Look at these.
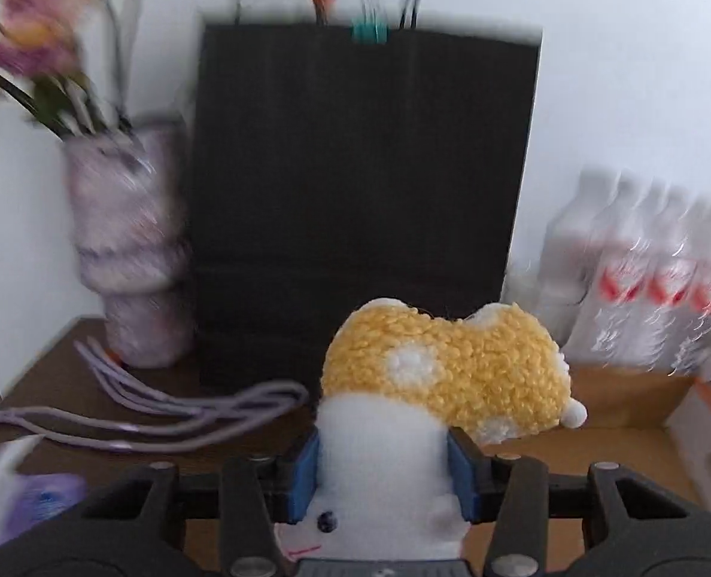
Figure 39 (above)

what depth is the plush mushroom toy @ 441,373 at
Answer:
0.143 meters
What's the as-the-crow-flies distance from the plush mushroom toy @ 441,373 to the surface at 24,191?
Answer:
0.533 meters
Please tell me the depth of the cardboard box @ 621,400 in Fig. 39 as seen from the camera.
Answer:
0.354 meters
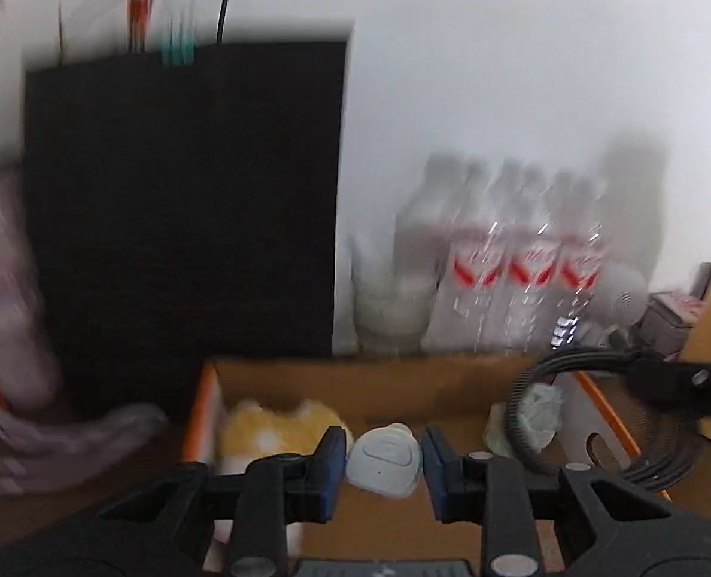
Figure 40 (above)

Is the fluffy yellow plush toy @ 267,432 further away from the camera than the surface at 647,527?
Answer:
Yes
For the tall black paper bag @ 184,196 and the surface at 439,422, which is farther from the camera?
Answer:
The surface at 439,422
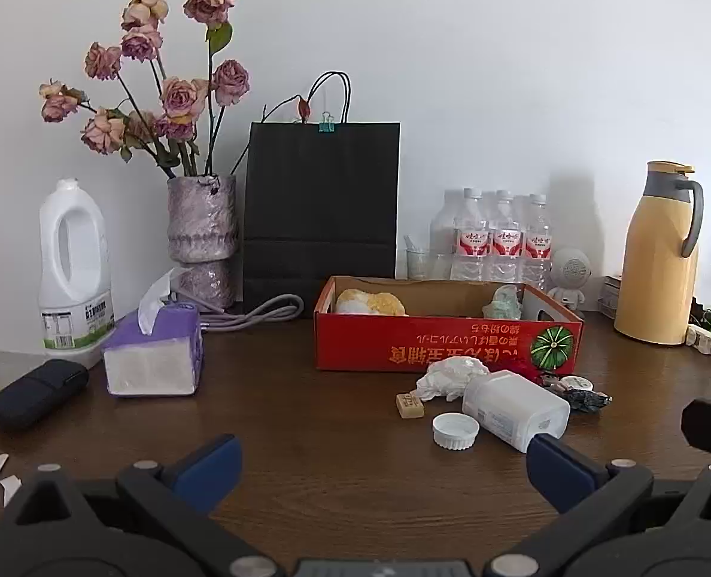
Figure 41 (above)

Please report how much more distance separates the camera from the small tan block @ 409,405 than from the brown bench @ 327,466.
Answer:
0.077 meters
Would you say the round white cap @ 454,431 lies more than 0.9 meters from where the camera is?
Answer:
No
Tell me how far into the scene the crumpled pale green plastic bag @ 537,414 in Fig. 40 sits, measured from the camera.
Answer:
0.347 meters
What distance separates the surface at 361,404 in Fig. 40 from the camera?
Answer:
0.381 meters
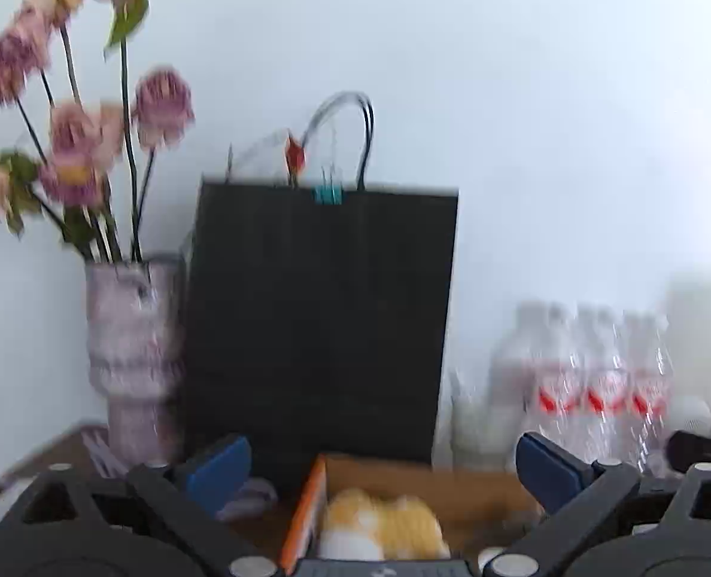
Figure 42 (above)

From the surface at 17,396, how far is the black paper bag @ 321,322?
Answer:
0.555 meters
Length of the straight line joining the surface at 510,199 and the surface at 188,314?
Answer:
0.379 meters
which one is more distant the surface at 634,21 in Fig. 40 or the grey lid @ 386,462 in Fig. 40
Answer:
The surface at 634,21 in Fig. 40
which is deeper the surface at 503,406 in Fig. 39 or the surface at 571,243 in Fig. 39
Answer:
The surface at 571,243 in Fig. 39
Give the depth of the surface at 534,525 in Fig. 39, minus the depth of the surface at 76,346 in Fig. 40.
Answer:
-0.287 meters
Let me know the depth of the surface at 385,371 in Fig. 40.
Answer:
0.371 meters
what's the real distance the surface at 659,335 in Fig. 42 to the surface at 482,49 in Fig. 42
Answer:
0.409 meters
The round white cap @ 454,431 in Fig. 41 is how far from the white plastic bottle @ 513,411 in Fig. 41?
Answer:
0.054 meters
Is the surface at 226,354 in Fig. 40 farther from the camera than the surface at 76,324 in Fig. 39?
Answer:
No
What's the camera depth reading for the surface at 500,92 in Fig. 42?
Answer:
0.478 meters
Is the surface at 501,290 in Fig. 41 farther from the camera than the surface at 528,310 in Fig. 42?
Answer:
Yes
